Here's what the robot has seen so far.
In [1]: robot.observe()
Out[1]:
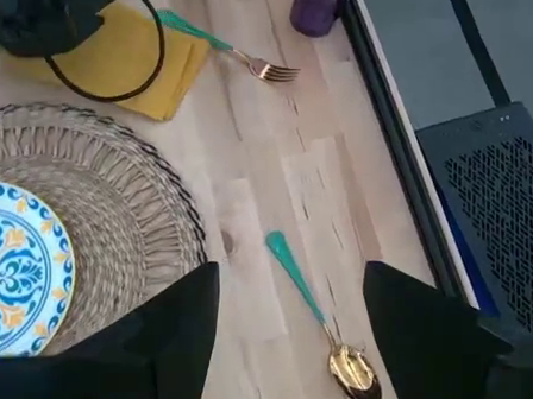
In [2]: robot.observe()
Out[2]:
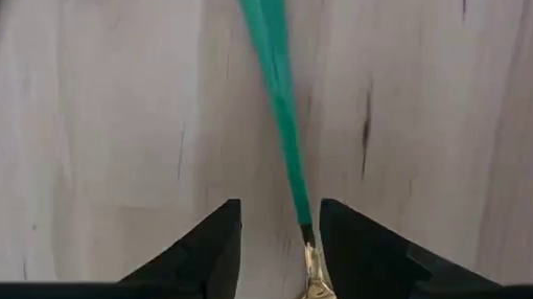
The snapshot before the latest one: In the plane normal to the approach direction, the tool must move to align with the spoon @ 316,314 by 2.3 inches to the right and 7.8 inches down.
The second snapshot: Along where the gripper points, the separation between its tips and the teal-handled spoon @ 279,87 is 0.9 inches.
